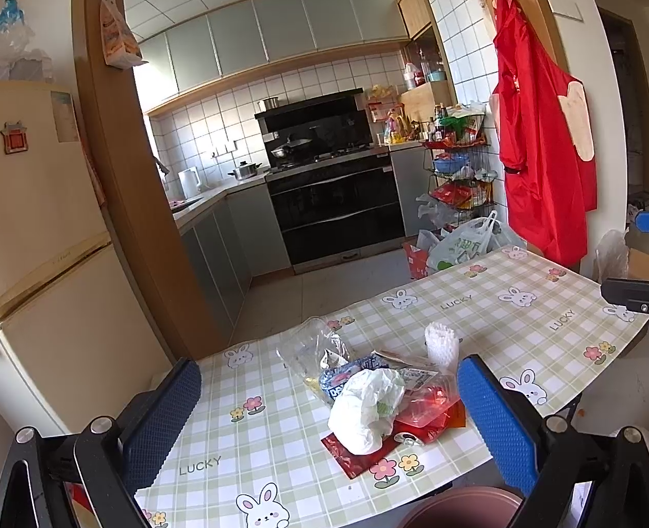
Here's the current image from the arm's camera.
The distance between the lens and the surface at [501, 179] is 152.9 centimeters.
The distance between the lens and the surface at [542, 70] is 71.8 centimeters.
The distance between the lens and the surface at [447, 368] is 47.7 centimeters.
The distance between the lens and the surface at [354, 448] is 38.6 centimeters.
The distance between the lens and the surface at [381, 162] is 216.8 centimeters.
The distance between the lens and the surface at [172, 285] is 100.5 centimeters.
